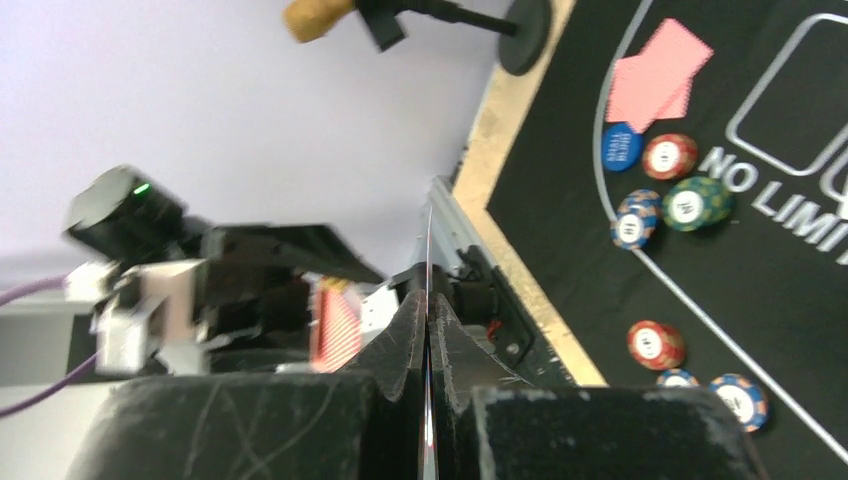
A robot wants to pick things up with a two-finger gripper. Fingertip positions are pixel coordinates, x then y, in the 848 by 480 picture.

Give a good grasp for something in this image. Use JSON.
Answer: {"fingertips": [[662, 191], [683, 122]]}

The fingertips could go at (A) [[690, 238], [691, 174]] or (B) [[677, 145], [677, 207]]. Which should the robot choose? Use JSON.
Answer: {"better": "A", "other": "finger_hits_object"}

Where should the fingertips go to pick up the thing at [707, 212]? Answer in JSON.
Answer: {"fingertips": [[693, 244], [709, 165]]}

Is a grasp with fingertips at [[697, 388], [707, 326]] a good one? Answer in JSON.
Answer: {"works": false, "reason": "misses"}

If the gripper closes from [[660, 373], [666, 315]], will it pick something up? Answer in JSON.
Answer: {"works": true}

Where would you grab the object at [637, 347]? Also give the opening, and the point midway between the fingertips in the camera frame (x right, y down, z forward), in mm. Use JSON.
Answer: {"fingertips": [[653, 308], [670, 382]], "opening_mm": 66, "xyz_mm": [207, 89, 388]}

